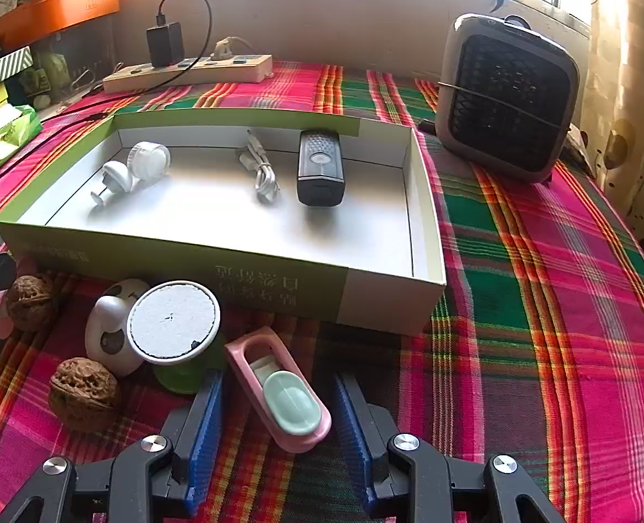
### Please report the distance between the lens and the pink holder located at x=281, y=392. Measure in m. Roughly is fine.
about 0.10m

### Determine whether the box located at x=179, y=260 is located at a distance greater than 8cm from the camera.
yes

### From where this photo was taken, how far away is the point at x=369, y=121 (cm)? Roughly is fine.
about 22cm

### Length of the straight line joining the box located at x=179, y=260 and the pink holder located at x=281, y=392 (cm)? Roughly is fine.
about 7cm

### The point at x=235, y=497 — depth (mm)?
about 92mm

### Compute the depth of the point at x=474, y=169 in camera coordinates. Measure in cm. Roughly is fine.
about 26cm

